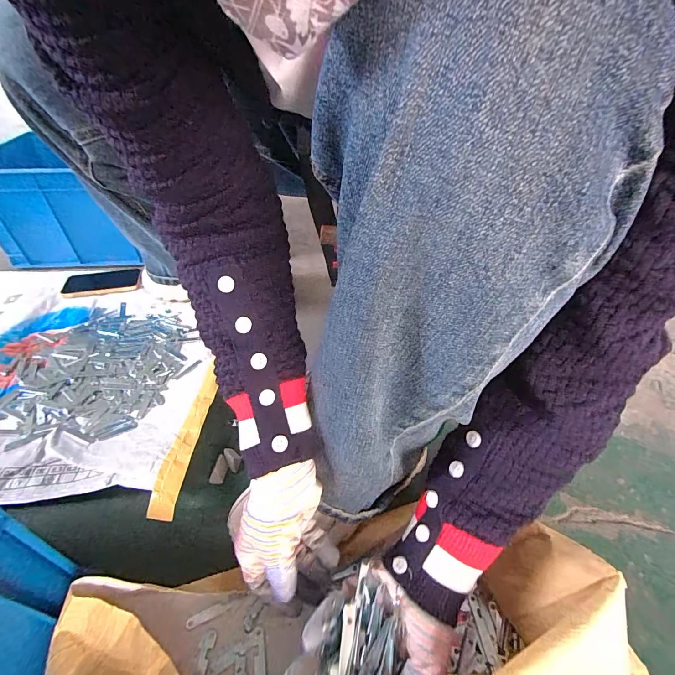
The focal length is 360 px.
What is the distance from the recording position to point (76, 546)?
38.3cm

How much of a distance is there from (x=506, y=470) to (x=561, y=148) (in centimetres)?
21.8

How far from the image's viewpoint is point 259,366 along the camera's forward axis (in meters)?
0.261

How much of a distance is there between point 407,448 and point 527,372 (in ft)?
0.455

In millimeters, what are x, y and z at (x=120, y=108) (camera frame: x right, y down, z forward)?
(-116, -123, 191)

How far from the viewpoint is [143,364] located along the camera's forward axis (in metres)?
0.589

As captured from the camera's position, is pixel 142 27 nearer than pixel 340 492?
Yes

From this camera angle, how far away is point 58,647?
0.292 metres

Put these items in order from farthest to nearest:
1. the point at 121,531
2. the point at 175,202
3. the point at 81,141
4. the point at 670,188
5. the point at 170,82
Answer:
the point at 121,531, the point at 81,141, the point at 175,202, the point at 170,82, the point at 670,188

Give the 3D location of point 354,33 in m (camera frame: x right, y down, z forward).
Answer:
(0.006, -0.107, 0.126)

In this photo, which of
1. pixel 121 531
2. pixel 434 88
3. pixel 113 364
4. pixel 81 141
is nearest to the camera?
pixel 434 88

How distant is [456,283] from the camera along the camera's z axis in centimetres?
14.2

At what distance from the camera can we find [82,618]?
29.7 cm

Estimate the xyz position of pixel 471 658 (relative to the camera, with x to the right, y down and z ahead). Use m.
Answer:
(0.122, 0.292, 0.324)

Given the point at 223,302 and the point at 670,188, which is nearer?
the point at 670,188

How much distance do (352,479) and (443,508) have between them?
7.6cm

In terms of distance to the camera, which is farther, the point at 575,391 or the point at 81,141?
the point at 81,141

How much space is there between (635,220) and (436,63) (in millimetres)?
103

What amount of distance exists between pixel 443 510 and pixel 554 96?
0.268 m

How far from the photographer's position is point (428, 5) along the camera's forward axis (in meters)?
0.101

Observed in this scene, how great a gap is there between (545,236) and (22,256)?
101.3cm

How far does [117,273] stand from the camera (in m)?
0.775

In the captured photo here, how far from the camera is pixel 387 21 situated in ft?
0.364
